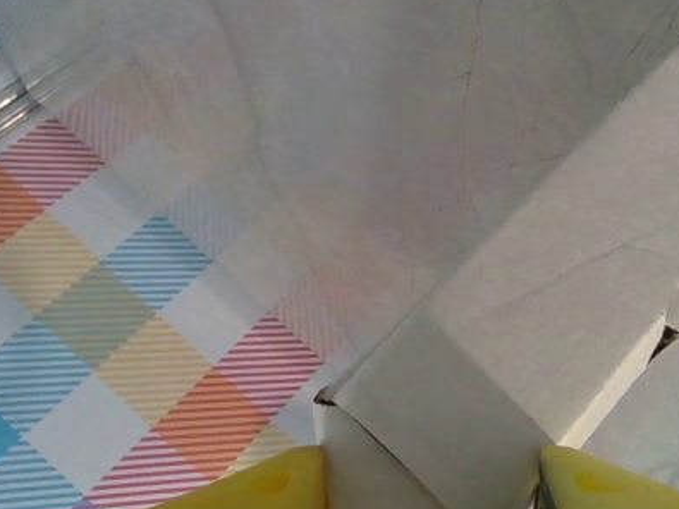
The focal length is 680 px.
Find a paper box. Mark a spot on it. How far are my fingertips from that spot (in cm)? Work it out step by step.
Where the fingertips would meet: at (432, 482), depth ~ 9.3 cm
Paper box: at (511, 361), depth ~ 10.1 cm
Ahead = object depth - fingertip depth = 10.1 - 9.3 = 0.8 cm
Right of the fingertips ~ 1.2 cm
Down from the fingertips ~ -1.5 cm
Straight-line distance = sqrt(ahead**2 + right**2 + down**2) = sqrt(0.8**2 + 1.2**2 + (-1.5)**2) = 2.1 cm
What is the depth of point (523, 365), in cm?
10.0
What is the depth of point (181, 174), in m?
0.562
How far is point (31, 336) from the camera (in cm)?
71.0
